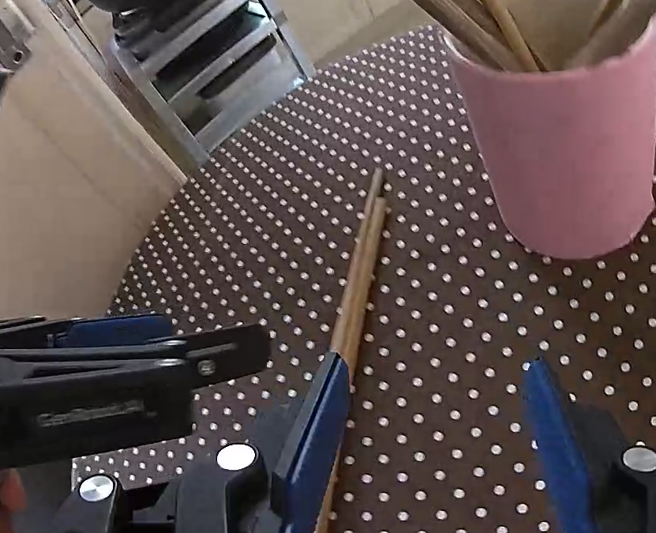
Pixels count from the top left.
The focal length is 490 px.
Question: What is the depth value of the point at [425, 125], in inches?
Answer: Approximately 11.3in.

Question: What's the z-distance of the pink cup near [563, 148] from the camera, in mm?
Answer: Approximately 148mm.

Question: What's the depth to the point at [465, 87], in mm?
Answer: Approximately 160mm.

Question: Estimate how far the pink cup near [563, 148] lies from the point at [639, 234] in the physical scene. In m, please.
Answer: Approximately 0.078m.

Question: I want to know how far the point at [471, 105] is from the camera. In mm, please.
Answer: Approximately 167mm.

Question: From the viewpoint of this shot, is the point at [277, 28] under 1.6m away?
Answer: Yep.

